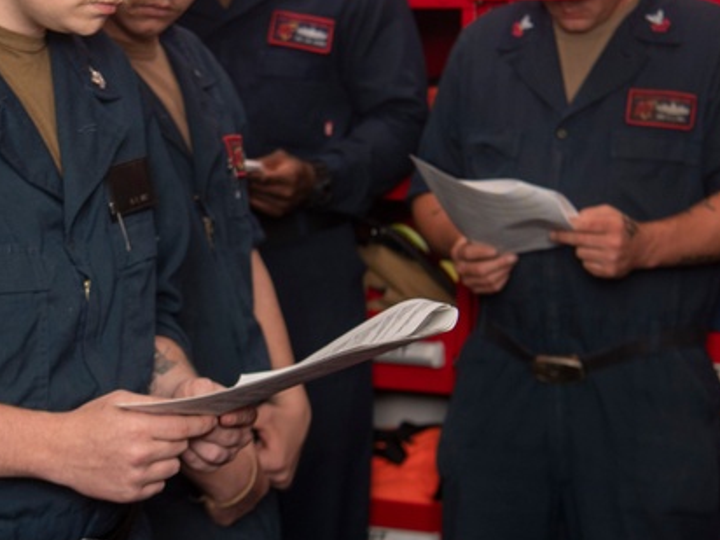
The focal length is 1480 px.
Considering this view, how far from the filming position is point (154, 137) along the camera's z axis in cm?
231

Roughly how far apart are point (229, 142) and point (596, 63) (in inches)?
38.5

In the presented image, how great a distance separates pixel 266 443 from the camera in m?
2.62

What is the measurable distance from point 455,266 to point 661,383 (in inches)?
20.7

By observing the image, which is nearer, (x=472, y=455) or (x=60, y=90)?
(x=60, y=90)

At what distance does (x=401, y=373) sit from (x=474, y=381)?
1.60ft

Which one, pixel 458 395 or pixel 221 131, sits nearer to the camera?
pixel 221 131

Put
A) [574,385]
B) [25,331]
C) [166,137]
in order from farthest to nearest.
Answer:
[574,385] > [166,137] > [25,331]

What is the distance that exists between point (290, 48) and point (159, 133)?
1161mm

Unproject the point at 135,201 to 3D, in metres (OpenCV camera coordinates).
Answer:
(-0.33, -0.10, 2.15)

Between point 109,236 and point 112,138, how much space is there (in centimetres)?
15

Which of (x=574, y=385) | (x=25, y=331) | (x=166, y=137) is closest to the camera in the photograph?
(x=25, y=331)

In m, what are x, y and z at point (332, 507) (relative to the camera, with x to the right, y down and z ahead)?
(-0.06, 0.56, 3.49)

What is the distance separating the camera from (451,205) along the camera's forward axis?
3.10 metres

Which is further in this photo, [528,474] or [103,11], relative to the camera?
[528,474]

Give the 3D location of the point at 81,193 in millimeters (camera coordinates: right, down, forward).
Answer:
(-379, -105, 2015)

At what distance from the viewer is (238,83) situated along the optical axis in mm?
3468

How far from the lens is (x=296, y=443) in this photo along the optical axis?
267 centimetres

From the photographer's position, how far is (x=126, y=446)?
1.89 metres

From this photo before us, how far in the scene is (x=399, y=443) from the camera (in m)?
3.92

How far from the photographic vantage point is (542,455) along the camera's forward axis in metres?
3.23

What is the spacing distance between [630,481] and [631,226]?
54 centimetres

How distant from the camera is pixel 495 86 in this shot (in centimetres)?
338
